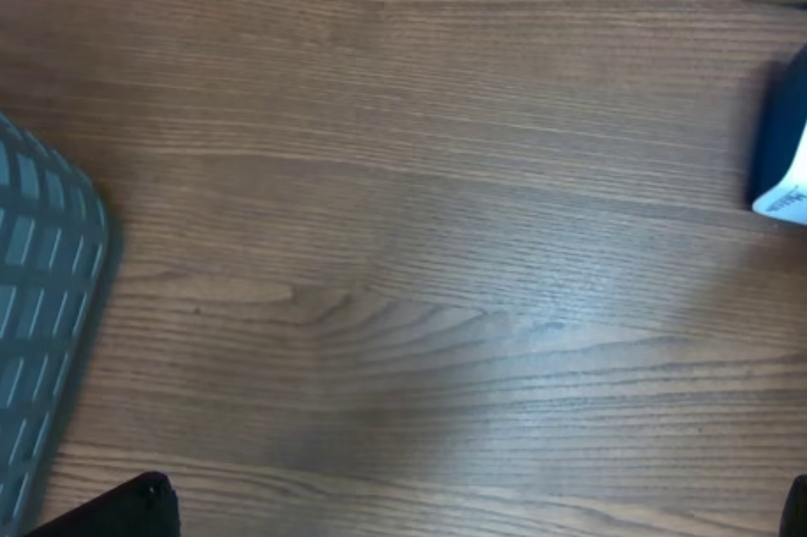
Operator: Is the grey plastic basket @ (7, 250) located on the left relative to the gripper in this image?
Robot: Yes
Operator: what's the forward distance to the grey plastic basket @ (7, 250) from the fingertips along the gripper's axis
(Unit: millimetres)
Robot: 180 millimetres
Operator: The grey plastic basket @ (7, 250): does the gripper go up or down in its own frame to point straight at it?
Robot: Down
